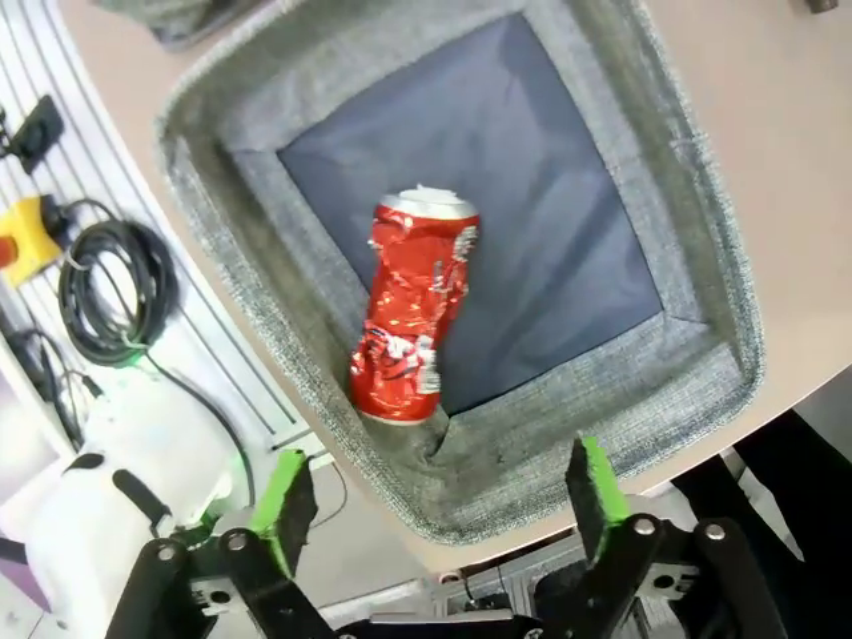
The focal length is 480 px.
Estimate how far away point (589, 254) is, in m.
0.276
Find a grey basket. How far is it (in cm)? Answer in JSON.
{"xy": [692, 200], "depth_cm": 21.6}
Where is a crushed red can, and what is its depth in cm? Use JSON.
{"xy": [416, 306], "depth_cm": 24.7}
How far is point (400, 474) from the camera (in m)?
0.284
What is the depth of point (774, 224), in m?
0.272
